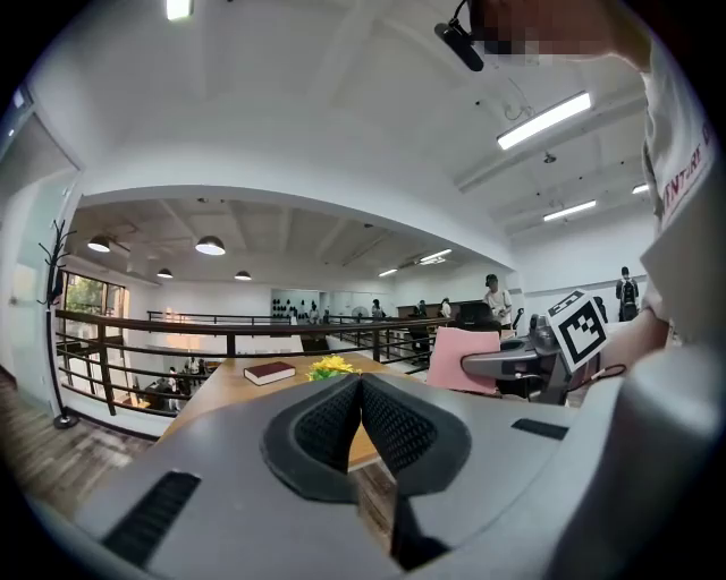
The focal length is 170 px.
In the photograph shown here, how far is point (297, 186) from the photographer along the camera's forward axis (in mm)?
1344

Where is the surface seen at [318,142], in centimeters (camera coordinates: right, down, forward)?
(-46.3, -166.5, 153.3)

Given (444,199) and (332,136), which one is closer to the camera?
(332,136)

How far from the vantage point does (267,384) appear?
65.0 cm

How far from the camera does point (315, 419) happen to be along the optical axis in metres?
0.066

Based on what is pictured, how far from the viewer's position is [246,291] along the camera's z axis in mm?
5104

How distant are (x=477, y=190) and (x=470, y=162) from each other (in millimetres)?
636

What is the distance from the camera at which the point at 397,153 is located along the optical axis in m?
2.092

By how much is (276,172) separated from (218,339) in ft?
17.784

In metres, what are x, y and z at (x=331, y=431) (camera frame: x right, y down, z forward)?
(-0.015, 0.074, 0.074)

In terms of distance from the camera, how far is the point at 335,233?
179.35 inches

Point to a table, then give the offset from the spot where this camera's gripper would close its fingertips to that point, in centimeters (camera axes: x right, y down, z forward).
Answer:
[224, 391], offset (-54.8, 35.0, 40.7)

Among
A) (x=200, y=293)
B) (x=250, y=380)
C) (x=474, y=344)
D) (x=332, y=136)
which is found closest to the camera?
(x=474, y=344)

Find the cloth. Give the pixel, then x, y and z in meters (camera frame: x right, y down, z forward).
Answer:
(455,350), at (0.144, 0.091, 0.231)

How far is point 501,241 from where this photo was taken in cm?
347.1

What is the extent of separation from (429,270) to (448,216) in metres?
3.429

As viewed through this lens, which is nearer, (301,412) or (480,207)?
(301,412)

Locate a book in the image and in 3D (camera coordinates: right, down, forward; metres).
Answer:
[268, 372], at (-0.423, 0.380, 0.696)

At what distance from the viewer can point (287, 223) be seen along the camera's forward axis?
4085 millimetres

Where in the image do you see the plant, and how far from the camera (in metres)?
[331,367], 0.547 metres

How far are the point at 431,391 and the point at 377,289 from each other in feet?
19.294
